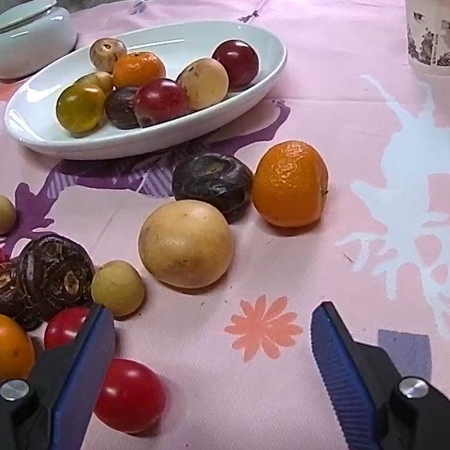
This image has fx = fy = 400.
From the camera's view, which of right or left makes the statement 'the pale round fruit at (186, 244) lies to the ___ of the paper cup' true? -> Left
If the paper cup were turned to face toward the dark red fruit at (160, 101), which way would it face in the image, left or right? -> Left
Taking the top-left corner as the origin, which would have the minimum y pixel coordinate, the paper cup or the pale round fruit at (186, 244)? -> The paper cup
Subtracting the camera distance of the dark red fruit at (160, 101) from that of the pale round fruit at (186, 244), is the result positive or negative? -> Negative
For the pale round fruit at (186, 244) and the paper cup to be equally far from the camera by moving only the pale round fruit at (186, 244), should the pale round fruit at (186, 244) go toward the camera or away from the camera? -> Away from the camera
